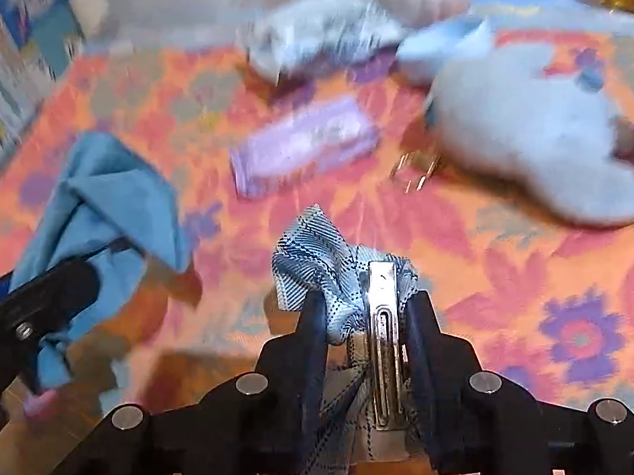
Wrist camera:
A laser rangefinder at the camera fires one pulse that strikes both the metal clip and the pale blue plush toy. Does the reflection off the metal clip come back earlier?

yes

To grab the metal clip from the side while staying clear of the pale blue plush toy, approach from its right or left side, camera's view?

left

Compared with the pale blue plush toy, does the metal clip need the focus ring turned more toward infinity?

no

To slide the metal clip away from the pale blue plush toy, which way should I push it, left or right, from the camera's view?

left

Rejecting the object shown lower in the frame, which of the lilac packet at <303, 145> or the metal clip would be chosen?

the lilac packet

